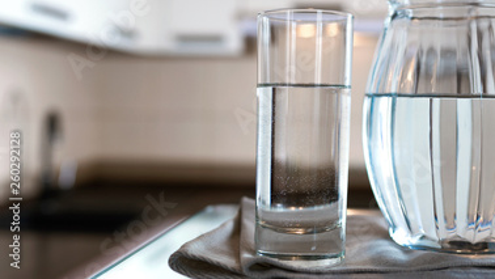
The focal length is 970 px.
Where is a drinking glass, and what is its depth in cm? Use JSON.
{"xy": [303, 135], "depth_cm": 57.0}
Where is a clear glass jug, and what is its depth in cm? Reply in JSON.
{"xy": [461, 81], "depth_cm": 61.6}
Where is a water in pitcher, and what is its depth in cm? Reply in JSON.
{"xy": [457, 167], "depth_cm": 59.7}
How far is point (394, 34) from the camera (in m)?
0.65
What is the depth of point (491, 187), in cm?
59.5
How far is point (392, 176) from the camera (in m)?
0.62
